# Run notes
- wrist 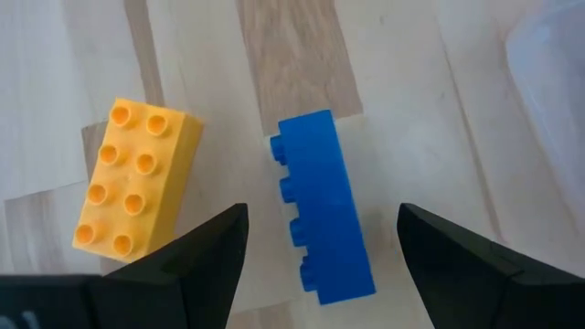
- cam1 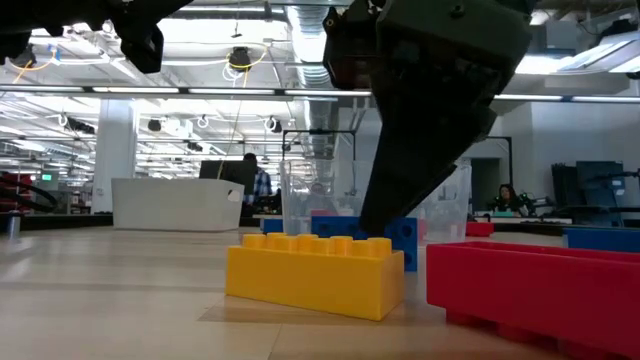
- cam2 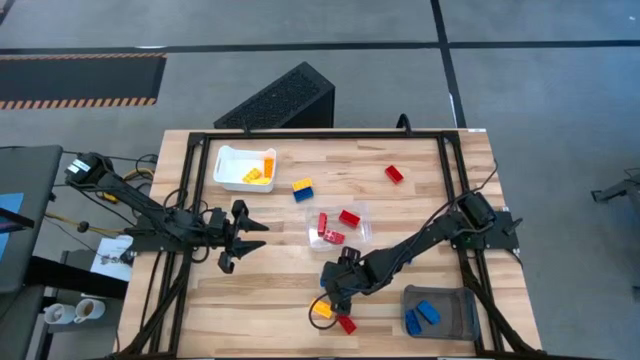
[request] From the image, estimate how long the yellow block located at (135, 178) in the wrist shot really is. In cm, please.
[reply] approx. 6.1 cm
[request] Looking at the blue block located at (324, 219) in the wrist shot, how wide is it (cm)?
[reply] approx. 1.9 cm
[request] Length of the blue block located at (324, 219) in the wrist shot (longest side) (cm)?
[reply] approx. 6.5 cm
